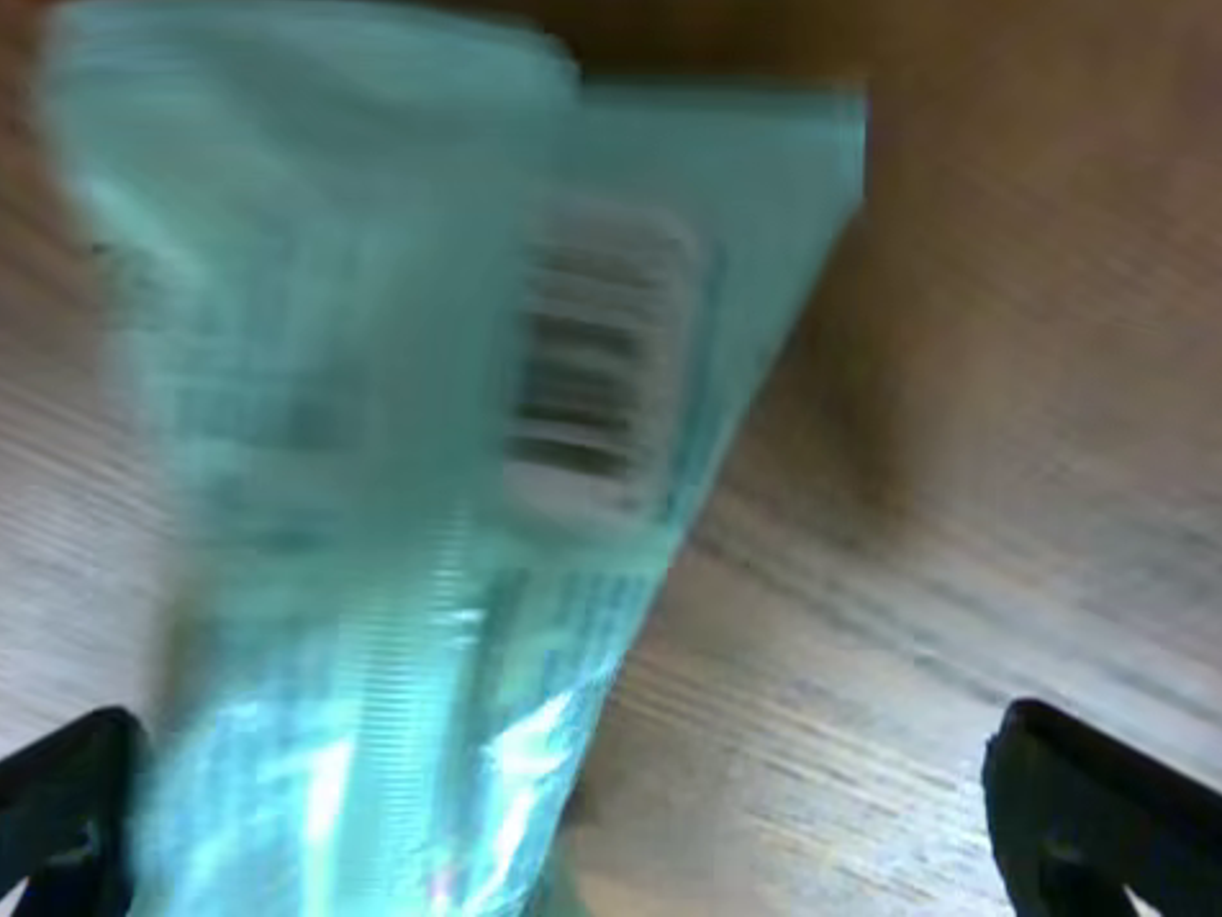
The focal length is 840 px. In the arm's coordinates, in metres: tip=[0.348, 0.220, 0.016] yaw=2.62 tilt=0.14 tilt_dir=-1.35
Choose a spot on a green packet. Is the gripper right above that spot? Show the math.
Green packet: at (463, 260)
Where the gripper would land: (597, 636)
Error right in the picture ≈ -0.017 m
Error up in the picture ≈ 0.051 m
Picture right, in the arm's axes = (cos(yaw), sin(yaw)) = (cos(2.62), sin(2.62)) = (-0.867, 0.498)
Picture up, in the arm's axes = (-sin(yaw), cos(yaw)) = (-0.498, -0.867)
Move = error right × picture right + error up × picture up = -0.017 × (-0.867, 0.498) + 0.051 × (-0.498, -0.867) = (-0.011, -0.053) m
New position = tip + move = (0.348, 0.220) + (-0.011, -0.053) = (0.337, 0.167) m
Distance to move = √((-0.011)² + (-0.053)²) = 0.054 m
Lined up (within 0.02 m)? 0.054 ≥ 0.02, so no
